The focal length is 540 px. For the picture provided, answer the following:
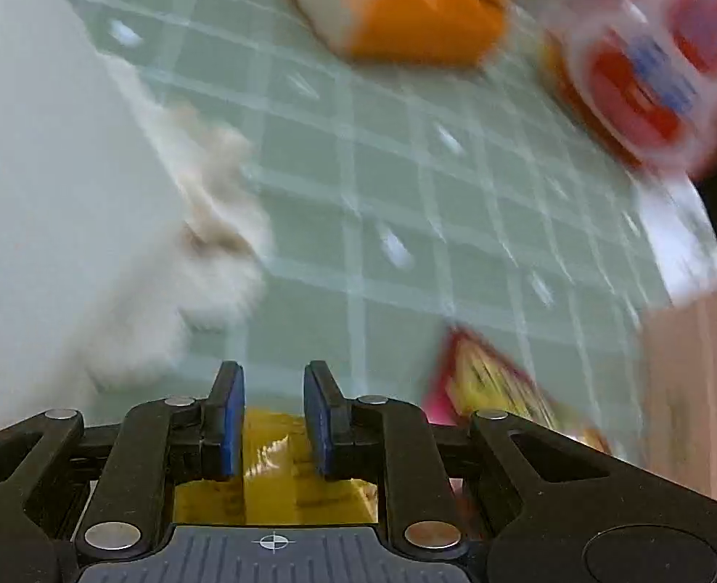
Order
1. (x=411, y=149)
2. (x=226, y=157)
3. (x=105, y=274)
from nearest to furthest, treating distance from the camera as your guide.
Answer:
1. (x=105, y=274)
2. (x=226, y=157)
3. (x=411, y=149)

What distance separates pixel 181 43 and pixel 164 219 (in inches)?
5.29

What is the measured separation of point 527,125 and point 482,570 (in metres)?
0.391

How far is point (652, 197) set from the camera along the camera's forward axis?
1.536ft

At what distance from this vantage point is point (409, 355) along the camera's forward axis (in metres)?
0.233

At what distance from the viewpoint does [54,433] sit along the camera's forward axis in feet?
0.259

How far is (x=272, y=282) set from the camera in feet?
0.704

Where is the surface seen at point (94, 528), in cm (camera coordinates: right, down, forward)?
(-3.3, 3.2, 5.9)

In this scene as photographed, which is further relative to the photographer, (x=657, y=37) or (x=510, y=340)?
(x=657, y=37)

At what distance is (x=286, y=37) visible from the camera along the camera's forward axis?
30.1cm

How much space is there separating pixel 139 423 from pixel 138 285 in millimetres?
94

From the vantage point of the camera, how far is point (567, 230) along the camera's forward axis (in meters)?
0.351

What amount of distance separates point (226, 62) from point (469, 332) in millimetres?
186

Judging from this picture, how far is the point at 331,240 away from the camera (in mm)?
241

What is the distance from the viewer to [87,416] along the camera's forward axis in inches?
6.10

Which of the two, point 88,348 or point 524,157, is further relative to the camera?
point 524,157

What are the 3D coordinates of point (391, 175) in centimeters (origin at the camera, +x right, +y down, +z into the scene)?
(1.8, -6.1, 28.3)

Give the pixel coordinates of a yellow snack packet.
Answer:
(276, 482)
